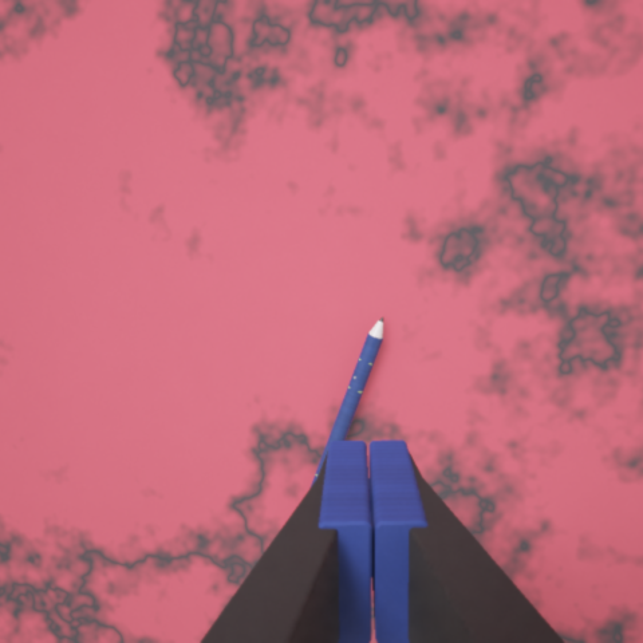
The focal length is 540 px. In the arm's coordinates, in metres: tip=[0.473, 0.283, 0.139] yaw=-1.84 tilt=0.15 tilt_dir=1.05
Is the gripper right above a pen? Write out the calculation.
Pen: pixel (355, 389)
Where the gripper would land: (395, 395)
Error right in the image ≈ -0.017 m
Error up in the image ≈ 0.004 m
Image right, in the arm's axes = (cos(yaw), sin(yaw)) = (cos(-1.84), sin(-1.84)) = (-0.266, -0.964)
Image up, in the arm's axes = (-sin(yaw), cos(yaw)) = (0.964, -0.266)
Move = error right × image right + error up × image up = -0.017 × (-0.266, -0.964) + 0.004 × (0.964, -0.266) = (0.008, 0.015) m
Goal = tip + move = (0.473, 0.283) + (0.008, 0.015) = (0.481, 0.298) m
Distance to move = √(0.008² + 0.015²) = 0.017 m
Lined up (within 0.02 m)? 0.017 < 0.02, so yes
